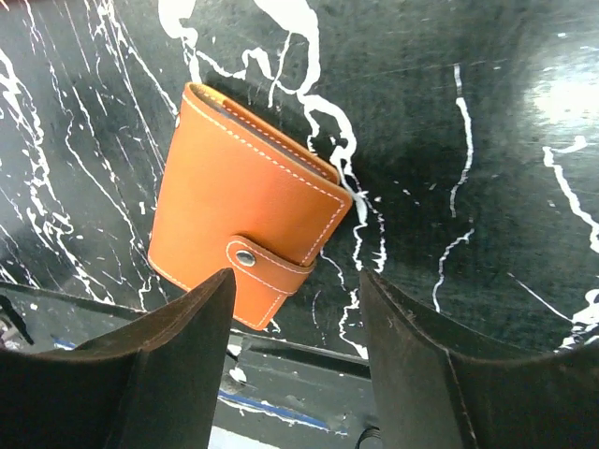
The snap button at (244, 256) lies to the gripper's left.
The fingertips would draw level with the snap button at (244, 256) after a forward move of 16 mm.
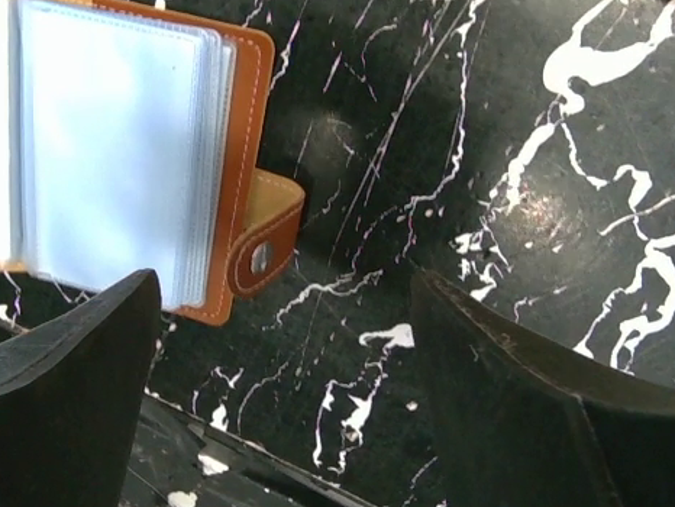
The fingertips would draw level with the brown card holder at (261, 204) after a forward move of 39 mm.
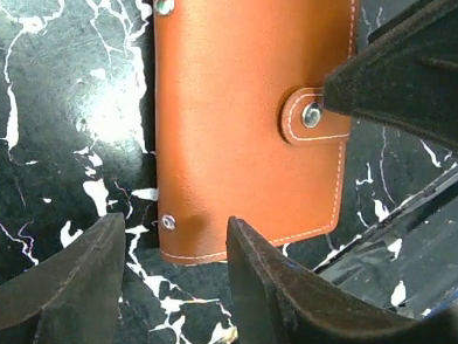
The fingertips would draw level with the brown card holder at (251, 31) after a forward move of 52 mm.
